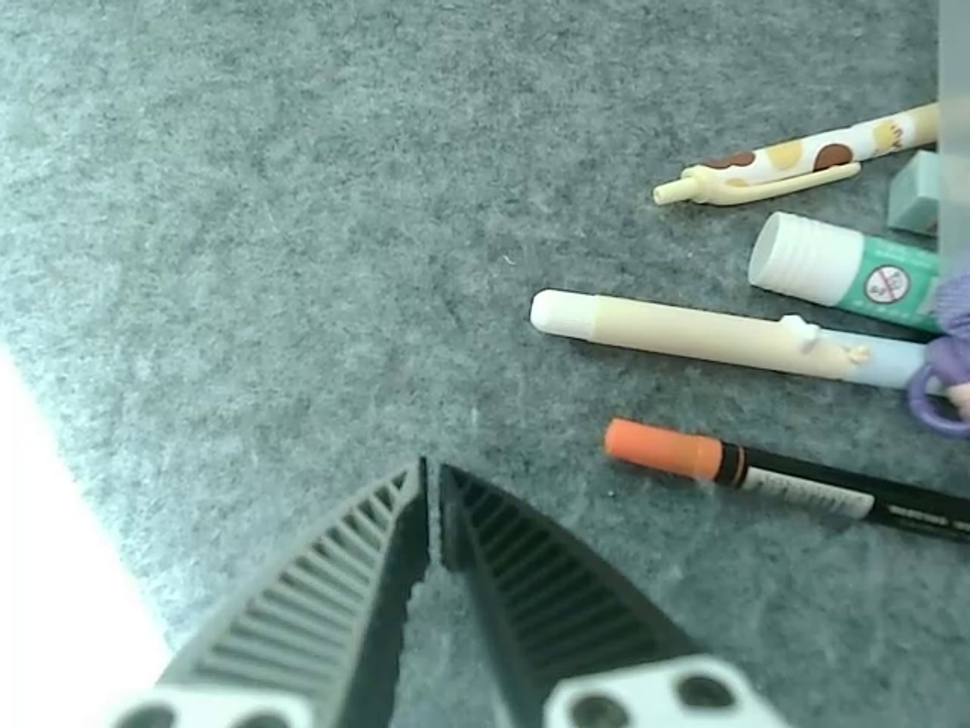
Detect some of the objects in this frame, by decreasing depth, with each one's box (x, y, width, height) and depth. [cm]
1. giraffe print pen: [653, 103, 285, 102], 19.1 cm
2. light green eraser: [887, 150, 53, 87], 18.5 cm
3. green glue stick: [749, 212, 191, 120], 17.1 cm
4. cream pen: [530, 290, 395, 100], 16.9 cm
5. purple keychain: [908, 273, 62, 165], 16.5 cm
6. orange and black marker: [605, 419, 365, 124], 15.5 cm

